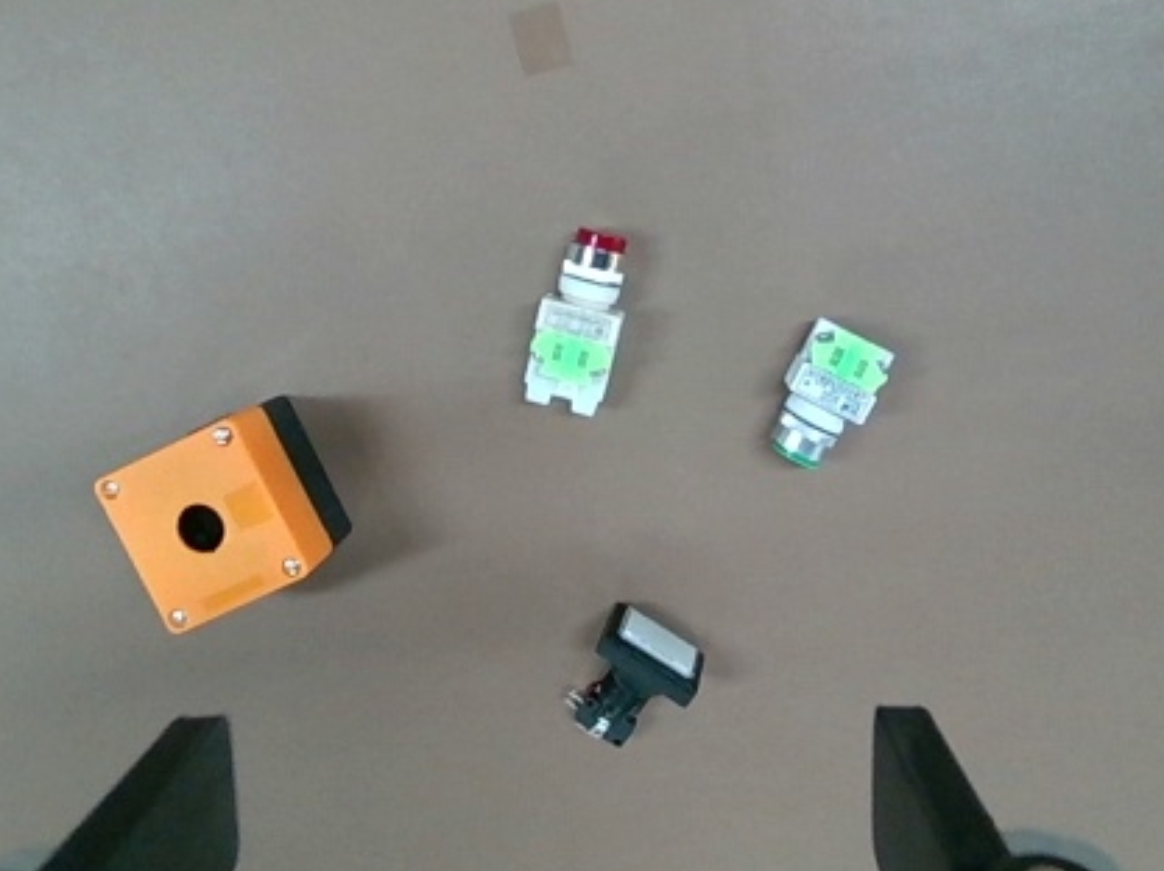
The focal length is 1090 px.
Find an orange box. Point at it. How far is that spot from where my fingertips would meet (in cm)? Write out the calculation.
Where the fingertips would meet: at (560, 736), depth ≈ 16.4 cm
Orange box: at (233, 512), depth ≈ 46.6 cm
Forward = object depth − fingertip depth = 46.6 − 16.4 = 30.2 cm
Right of the fingertips ≈ -16.0 cm
Down from the fingertips ≈ 1.7 cm
Straight-line distance = √(forward² + right² + down²) = √(30.2² + (-16.0)² + 1.7²) = 34.2 cm
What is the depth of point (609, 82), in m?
0.50
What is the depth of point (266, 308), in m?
0.52
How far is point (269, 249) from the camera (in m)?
0.51
